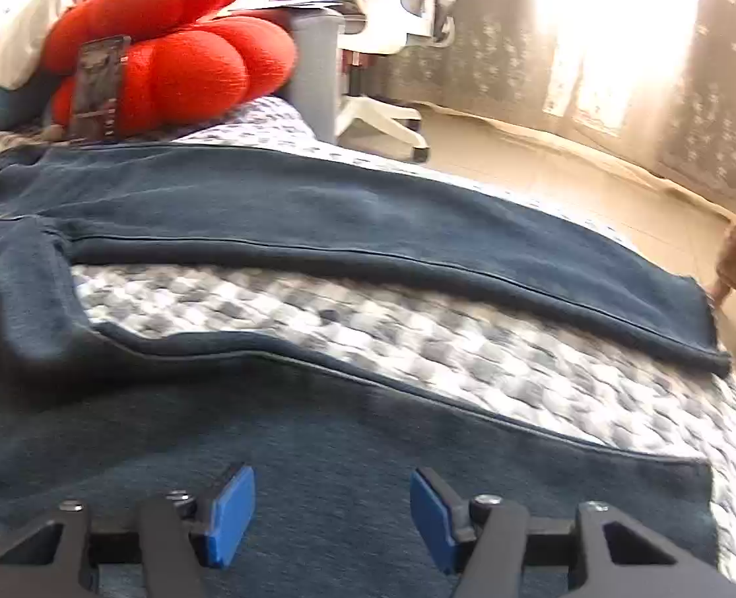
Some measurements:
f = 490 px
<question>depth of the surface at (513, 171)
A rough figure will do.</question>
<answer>161 cm</answer>
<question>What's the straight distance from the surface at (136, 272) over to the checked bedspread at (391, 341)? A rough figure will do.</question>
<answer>19 cm</answer>
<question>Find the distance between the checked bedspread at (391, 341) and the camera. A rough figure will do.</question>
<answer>28 cm</answer>
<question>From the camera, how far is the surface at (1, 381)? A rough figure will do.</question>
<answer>21 cm</answer>
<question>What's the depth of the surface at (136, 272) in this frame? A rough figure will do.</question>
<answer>32 cm</answer>
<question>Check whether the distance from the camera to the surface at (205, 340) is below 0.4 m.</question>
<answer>yes</answer>
